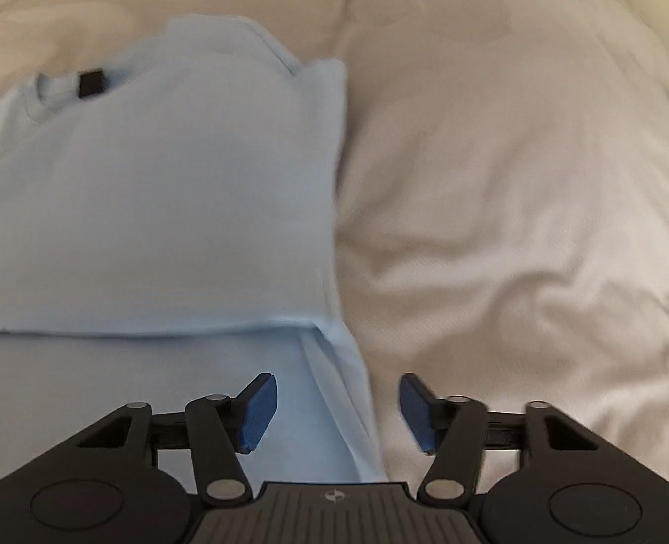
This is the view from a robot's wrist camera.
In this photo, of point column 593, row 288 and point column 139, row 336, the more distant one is point column 593, row 288.
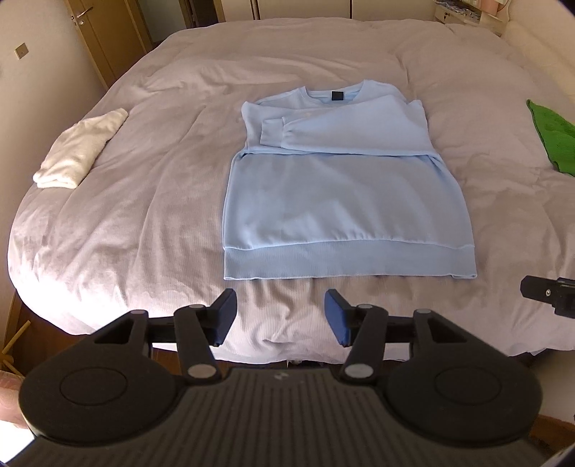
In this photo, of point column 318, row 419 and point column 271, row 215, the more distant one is point column 271, row 215.
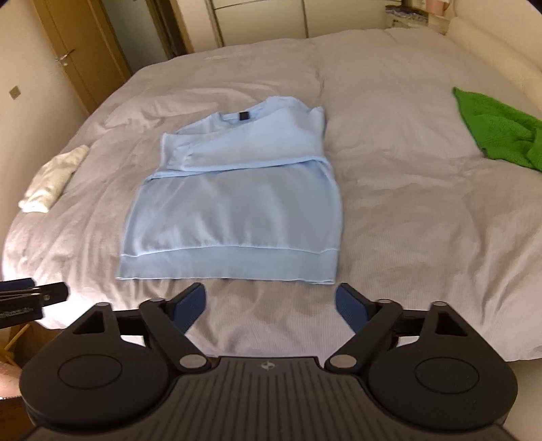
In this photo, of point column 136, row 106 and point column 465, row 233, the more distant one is point column 136, row 106.
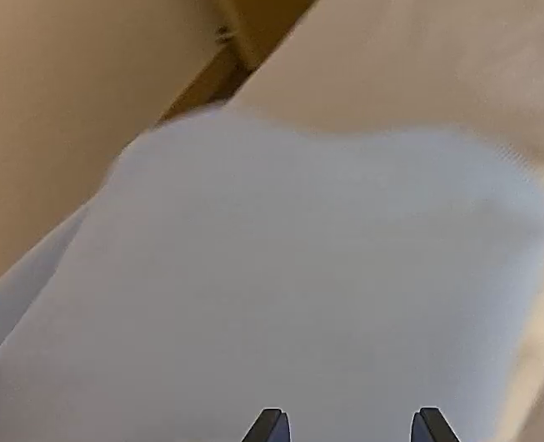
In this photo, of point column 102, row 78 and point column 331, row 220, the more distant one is point column 102, row 78.
